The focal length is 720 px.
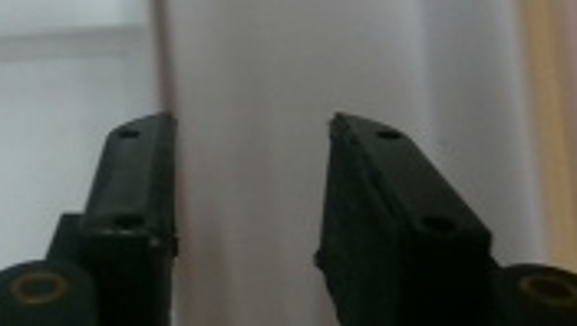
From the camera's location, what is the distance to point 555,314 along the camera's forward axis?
0.073 metres

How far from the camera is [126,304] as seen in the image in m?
0.076

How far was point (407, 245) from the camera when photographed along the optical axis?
0.078 meters

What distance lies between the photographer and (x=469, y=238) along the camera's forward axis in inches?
3.08

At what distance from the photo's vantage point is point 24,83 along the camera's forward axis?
153 millimetres

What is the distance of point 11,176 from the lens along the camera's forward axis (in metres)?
0.151

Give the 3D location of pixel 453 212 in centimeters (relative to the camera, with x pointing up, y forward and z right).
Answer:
(-0.5, 8.3, 1.8)

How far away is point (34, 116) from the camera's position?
0.503 feet

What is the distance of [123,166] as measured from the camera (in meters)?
0.090

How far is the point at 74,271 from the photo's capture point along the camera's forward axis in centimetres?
7.2
